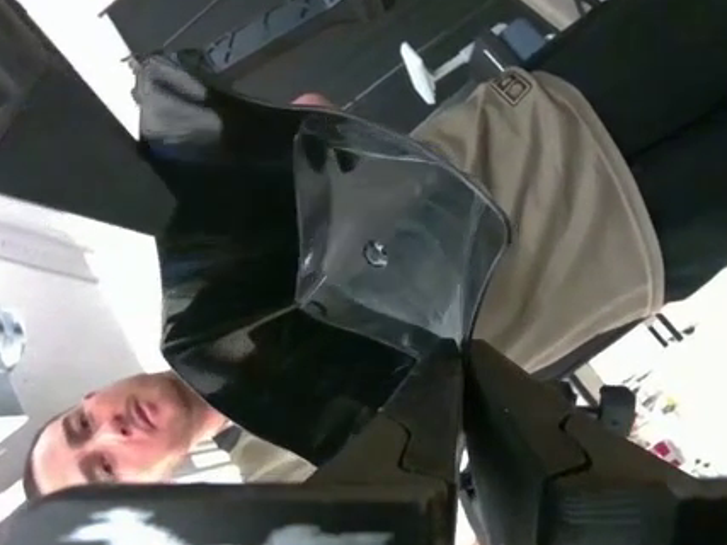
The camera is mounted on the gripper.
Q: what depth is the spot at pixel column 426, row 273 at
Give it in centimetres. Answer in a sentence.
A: The depth is 12.9 centimeters.
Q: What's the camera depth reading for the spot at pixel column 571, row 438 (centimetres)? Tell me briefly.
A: Somewhere near 6.5 centimeters.
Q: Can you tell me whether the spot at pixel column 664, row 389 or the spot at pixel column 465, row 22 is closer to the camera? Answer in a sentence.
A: It's the spot at pixel column 465, row 22.
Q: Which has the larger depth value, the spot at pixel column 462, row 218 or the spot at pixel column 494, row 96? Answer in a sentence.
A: The spot at pixel column 494, row 96 is more distant.
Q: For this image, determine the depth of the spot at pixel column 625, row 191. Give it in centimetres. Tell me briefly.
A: Somewhere near 70.6 centimeters.
